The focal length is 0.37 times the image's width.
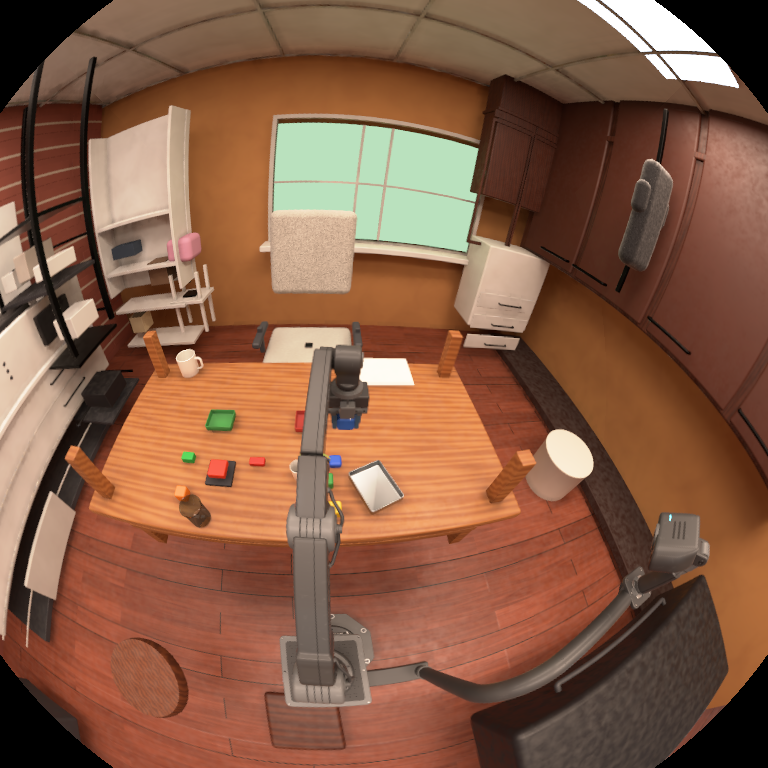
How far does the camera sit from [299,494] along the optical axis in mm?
378

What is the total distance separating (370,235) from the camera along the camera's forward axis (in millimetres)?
2515

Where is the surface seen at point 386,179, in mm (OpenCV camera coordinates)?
(23, -1886, 2139)

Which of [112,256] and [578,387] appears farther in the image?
[578,387]

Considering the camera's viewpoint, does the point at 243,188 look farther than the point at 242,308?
No

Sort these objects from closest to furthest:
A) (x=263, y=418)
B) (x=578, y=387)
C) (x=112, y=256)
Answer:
(x=263, y=418), (x=112, y=256), (x=578, y=387)

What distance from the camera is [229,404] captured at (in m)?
1.055

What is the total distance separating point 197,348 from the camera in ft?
8.496

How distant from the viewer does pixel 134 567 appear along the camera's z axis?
37.98 inches

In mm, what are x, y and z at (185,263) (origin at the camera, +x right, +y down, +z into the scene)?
(-1732, -1051, 1889)

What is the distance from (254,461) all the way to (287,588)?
0.892 metres

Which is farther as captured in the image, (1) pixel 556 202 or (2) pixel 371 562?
(1) pixel 556 202

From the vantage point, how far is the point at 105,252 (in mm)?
1490

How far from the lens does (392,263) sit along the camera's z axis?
9.312ft

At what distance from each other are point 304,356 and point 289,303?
161.3 cm

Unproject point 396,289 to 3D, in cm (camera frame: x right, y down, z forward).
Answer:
(14.0, -105.9, 305.2)

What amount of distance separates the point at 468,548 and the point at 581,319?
2530 millimetres

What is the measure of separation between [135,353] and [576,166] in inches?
191.84

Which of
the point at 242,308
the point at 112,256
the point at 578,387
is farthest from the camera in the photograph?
the point at 242,308

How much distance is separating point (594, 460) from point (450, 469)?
75.11 inches

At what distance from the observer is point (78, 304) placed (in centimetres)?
97.9

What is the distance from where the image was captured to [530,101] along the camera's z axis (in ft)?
4.457

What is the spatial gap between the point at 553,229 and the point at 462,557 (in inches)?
108.39
